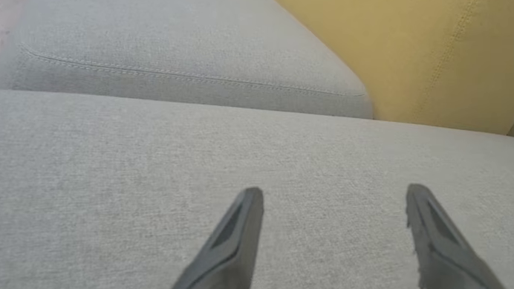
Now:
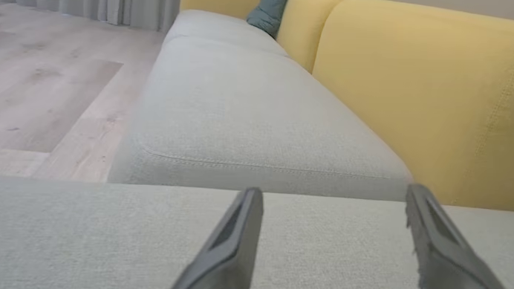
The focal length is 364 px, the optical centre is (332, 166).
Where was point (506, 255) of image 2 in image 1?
[476, 173]
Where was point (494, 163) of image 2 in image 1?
[458, 77]
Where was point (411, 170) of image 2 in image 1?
[366, 85]
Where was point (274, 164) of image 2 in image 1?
[205, 73]
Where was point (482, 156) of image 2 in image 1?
[446, 69]
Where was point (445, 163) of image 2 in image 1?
[404, 78]
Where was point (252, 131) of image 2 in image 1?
[176, 32]
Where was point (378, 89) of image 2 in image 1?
out of view
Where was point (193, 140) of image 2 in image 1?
[95, 39]
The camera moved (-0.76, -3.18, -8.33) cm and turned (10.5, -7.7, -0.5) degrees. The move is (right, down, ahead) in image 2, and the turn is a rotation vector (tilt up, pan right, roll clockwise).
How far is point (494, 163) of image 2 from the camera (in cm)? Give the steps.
Same point in image 1: (458, 77)
Lens distortion: small
With the camera's turn undone = (458, 77) rotated by (-10.5, 7.7, 0.5) degrees = (512, 144)
Parallax in y = 144 - 163 = -19 px
Pixels from centre = 144 - 166 = -22 px
Depth = (focal length * move down - pixels from centre * move ahead) / parallax = (364 * (-3.18) - (-22) * (-8.33)) / (-19) = (-1157.52 - 183.26) / (-19) = -1340.78 / (-19) = 70.6 cm
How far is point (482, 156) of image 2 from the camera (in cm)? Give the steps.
Same point in image 1: (446, 69)
Lens distortion: small
With the camera's turn undone = (446, 69) rotated by (-10.5, 7.7, 0.5) degrees = (498, 136)
Parallax in y = 136 - 156 = -20 px
Pixels from centre = 136 - 166 = -30 px
Depth = (focal length * move down - pixels from centre * move ahead) / parallax = (364 * (-3.18) - (-30) * (-8.33)) / (-20) = (-1157.52 - 249.9) / (-20) = -1407.42 / (-20) = 70.4 cm
